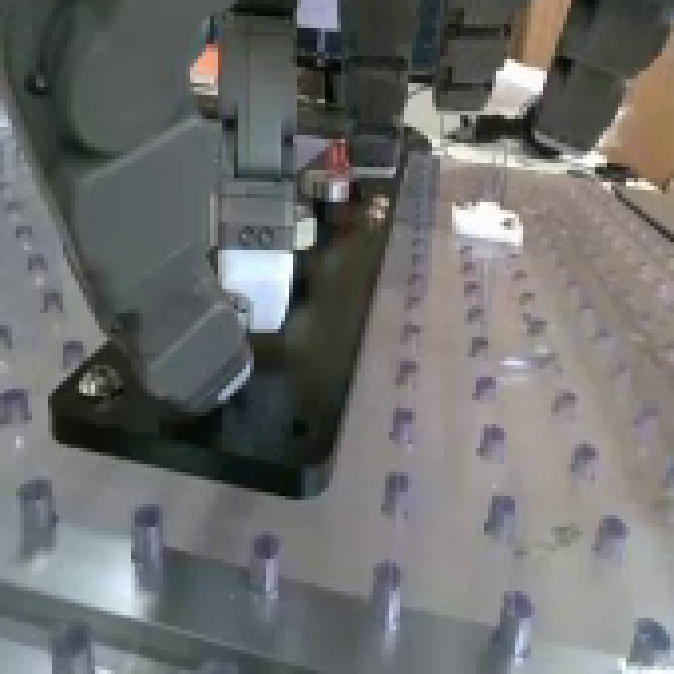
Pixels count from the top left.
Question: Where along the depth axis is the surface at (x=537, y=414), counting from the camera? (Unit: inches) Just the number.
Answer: 6.3

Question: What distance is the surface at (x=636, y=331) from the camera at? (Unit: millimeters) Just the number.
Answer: 220

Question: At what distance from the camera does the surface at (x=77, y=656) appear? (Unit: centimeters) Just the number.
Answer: 8.7

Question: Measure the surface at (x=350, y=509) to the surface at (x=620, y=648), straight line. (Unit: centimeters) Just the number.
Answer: 5.6

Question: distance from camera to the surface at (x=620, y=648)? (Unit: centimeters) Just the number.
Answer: 9.9

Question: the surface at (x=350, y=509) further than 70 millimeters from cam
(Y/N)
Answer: Y

